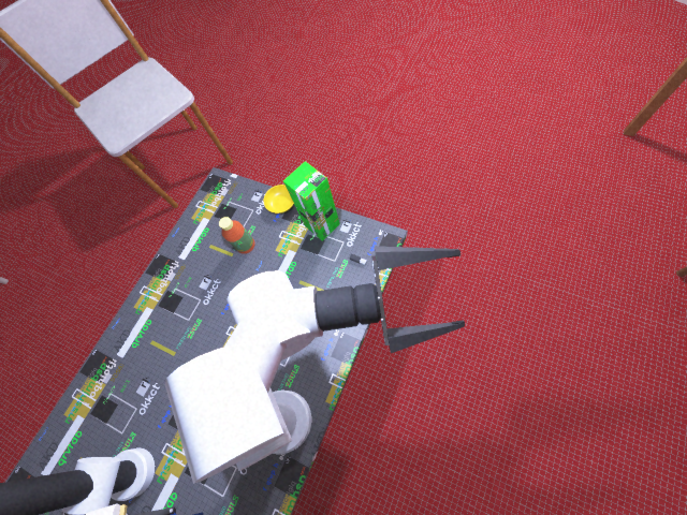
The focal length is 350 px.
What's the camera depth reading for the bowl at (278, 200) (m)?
0.998 m
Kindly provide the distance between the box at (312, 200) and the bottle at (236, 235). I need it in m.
0.232 m
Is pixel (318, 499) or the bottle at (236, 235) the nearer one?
the bottle at (236, 235)
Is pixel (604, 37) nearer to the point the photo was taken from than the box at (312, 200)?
no
